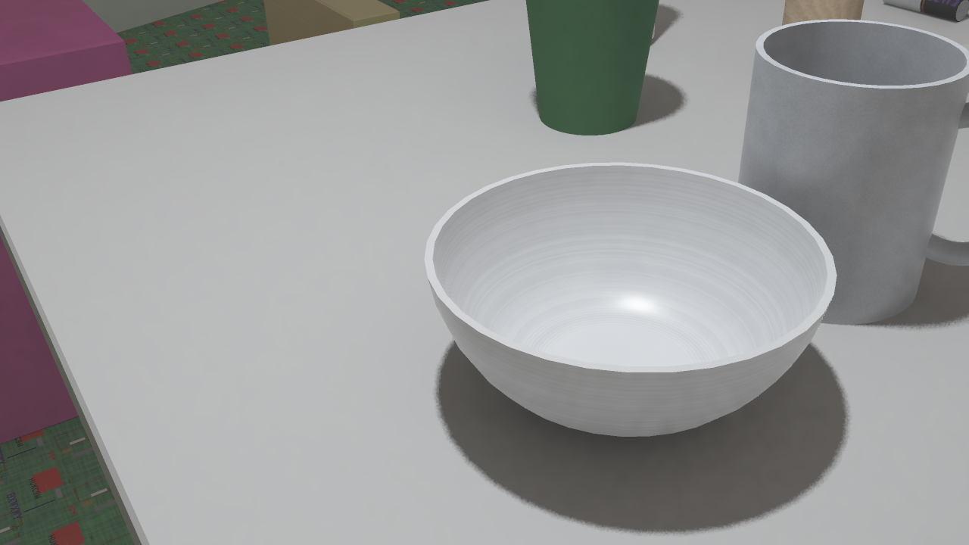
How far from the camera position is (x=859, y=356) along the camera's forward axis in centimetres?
38.7

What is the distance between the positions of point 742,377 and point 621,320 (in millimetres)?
109

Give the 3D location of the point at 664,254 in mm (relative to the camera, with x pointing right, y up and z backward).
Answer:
(77, 8, -410)

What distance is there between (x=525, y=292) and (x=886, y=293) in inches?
5.91

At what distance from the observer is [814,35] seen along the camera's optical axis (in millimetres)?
420

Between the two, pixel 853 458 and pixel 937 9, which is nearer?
pixel 853 458

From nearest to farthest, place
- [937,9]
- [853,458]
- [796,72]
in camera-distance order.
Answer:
1. [853,458]
2. [796,72]
3. [937,9]

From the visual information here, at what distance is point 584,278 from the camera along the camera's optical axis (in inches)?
16.26

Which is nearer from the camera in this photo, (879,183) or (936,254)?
(879,183)

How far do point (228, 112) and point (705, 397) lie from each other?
1.389 ft

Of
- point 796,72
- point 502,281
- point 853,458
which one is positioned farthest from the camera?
point 502,281

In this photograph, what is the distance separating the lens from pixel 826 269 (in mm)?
335

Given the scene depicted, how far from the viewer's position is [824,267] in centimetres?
33.7

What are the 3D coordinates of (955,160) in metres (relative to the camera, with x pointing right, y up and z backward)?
(0.264, 0.063, -0.537)

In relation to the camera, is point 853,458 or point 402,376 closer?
point 853,458

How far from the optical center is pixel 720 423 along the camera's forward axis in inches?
13.93

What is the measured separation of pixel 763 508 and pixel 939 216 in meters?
0.239

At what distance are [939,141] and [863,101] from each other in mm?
39

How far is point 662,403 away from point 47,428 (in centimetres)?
176.8

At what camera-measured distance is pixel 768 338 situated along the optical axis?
362 mm

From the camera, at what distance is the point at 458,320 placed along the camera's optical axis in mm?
315

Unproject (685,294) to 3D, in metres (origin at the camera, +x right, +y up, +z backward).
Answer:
(0.084, -0.009, -0.402)

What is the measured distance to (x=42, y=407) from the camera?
1.783 metres
